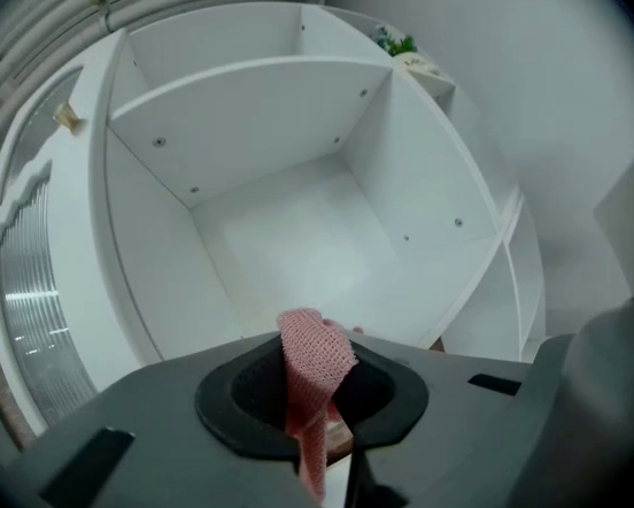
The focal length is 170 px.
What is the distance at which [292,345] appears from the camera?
8.3cm

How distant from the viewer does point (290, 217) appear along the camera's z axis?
0.355m

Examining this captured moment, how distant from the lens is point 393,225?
1.275ft

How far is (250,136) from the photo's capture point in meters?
0.217

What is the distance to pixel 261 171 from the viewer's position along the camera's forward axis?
0.323 m

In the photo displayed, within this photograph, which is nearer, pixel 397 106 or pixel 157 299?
pixel 157 299

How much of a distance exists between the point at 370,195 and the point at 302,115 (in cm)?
24.5

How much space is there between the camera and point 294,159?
34.4 centimetres

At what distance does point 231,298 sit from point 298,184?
277 mm

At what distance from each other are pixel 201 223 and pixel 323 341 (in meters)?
0.336

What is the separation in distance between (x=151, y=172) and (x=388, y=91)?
390mm

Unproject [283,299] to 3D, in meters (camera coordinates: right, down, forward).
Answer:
(-0.066, 0.091, 0.335)

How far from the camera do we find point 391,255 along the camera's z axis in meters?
0.415

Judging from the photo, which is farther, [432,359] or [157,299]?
[157,299]

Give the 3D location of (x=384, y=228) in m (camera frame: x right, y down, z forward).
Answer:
(0.166, -0.063, 0.414)

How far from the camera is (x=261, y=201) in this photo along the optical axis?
33.9 centimetres

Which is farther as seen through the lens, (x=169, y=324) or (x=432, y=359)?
(x=169, y=324)
